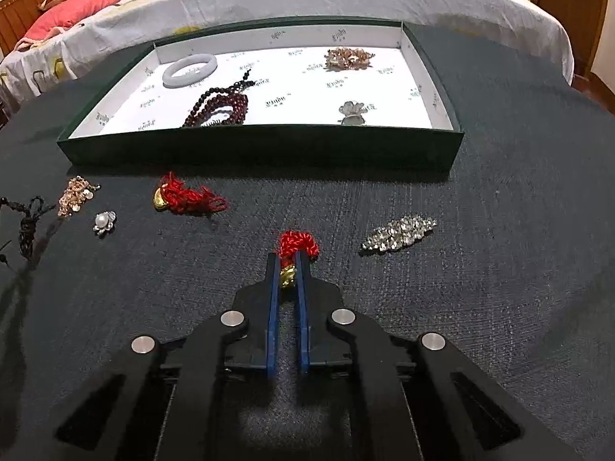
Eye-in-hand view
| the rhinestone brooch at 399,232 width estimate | 1.6 cm |
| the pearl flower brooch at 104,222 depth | 17.2 cm |
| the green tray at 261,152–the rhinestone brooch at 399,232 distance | 9.6 cm |
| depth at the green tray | 18.2 cm |
